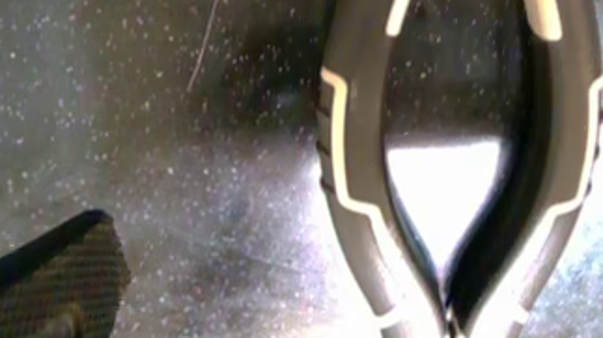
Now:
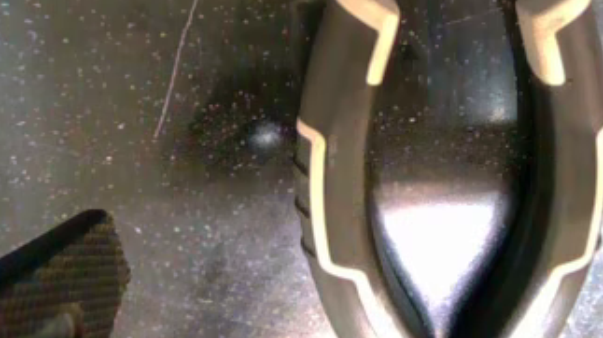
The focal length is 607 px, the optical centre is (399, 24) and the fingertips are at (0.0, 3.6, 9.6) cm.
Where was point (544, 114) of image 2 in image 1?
[542, 69]
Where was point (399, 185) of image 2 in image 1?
[409, 134]
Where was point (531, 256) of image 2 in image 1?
[527, 202]
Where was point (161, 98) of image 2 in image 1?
[196, 49]
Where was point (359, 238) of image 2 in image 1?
[375, 175]
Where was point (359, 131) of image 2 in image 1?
[378, 77]
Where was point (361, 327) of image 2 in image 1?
[373, 260]
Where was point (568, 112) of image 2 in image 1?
[564, 66]
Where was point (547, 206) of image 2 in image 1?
[544, 153]
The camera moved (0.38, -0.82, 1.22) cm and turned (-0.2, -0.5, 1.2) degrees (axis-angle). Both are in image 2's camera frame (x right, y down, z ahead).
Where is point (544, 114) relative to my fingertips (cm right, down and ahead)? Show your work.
Match in image 1: (542, 69)
Lens distortion: small
Without the rotation = (542, 69) rotated by (0.2, 0.5, -1.2) degrees = (548, 64)
Disparity in y = 64 - 114 = -50 px
Pixels from centre = 64 - 24 = 40 px
Depth = (focal length × move down - pixels from centre × move ahead) / disparity = (607 × (-0.82) - 40 × 1.22) / (-50) = (-497.74 - 48.8) / (-50) = -546.54 / (-50) = 10.9 cm
Right of the camera = (x - centre x) × depth / focal length = (544 - 399) × 10.9 / 607 = 2.6 cm
Down from the camera = (y - centre y) × depth / focal length = (114 - 24) × 10.9 / 607 = 1.6 cm
From the fingertips = (right, down, depth) - fingertips = (2.6, 1.6, 10.9) - (0.0, 3.6, 9.6) = (2.6, -2.0, 1.3) cm
If I closed now, would that point be between the fingertips? no
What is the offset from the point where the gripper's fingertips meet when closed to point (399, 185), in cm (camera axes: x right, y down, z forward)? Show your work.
Match in image 1: (409, 134)
Lens distortion: small
Without the rotation = (409, 134) rotated by (0.2, 0.5, -1.2) degrees = (417, 132)
Disparity in y = 132 - 185 = -53 px
Pixels from centre = 132 - 24 = 108 px
Depth = (focal length × move down - pixels from centre × move ahead) / disparity = (607 × (-0.82) - 108 × 1.22) / (-53) = (-497.74 - 131.76) / (-53) = -629.5 / (-53) = 11.9 cm
Right of the camera = (x - centre x) × depth / focal length = (399 - 399) × 11.9 / 607 = 0.0 cm
Down from the camera = (y - centre y) × depth / focal length = (185 - 24) × 11.9 / 607 = 3.2 cm
From the fingertips = (right, down, depth) - fingertips = (0.0, 3.2, 11.9) - (0.0, 3.6, 9.6) = (0.0, -0.4, 2.3) cm
If I closed now, would that point be between the fingertips? no
